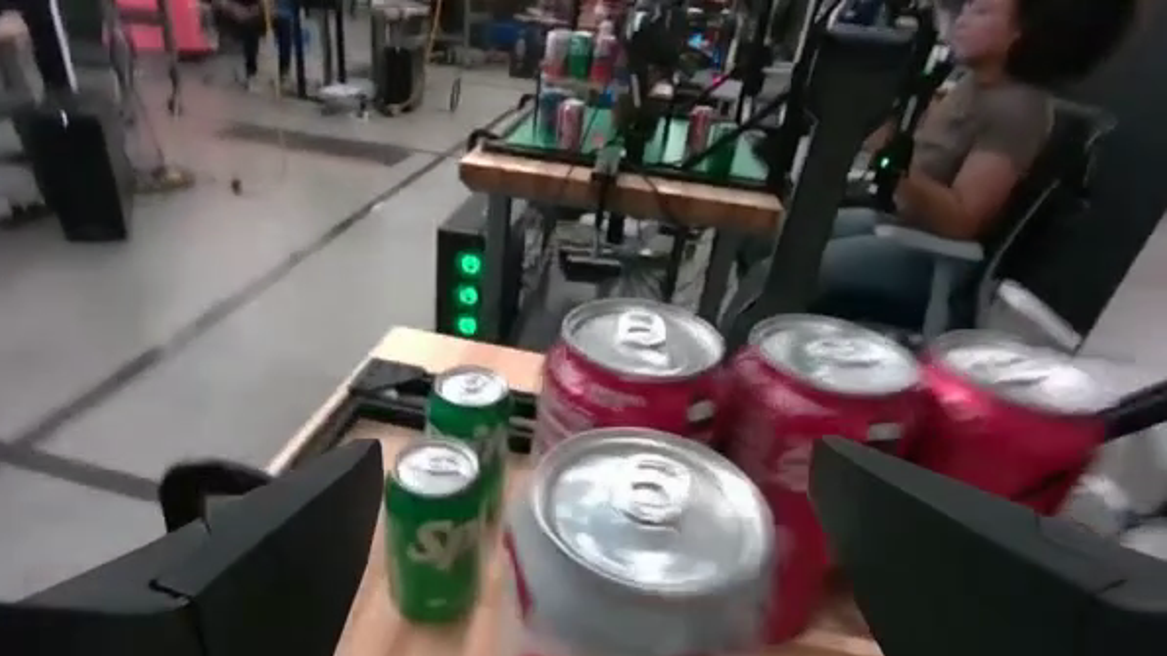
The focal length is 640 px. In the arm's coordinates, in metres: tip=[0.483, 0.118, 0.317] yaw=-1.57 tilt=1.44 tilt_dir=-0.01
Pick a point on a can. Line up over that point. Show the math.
Can: pixel (639, 559)
Spot straight below the gripper: (573, 649)
Error right in the picture ≈ 0.013 m
Error up in the picture ≈ 0.011 m
Picture right, in the arm's axes = (cos(yaw), sin(yaw)) = (cos(-1.57), sin(-1.57)) = (0.001, -1.000)
Picture up, in the arm's axes = (-sin(yaw), cos(yaw)) = (1.000, 0.001)
Move = error right × picture right + error up × picture up = 0.013 × (0.001, -1.000) + 0.011 × (1.000, 0.001) = (0.011, -0.013) m
Goal = tip + move = (0.483, 0.118) + (0.011, -0.013) = (0.494, 0.105) m
Distance to move = √(0.011² + (-0.013)²) = 0.017 m
Lined up to begin with (within 0.02 m)? 0.017 < 0.02, so yes
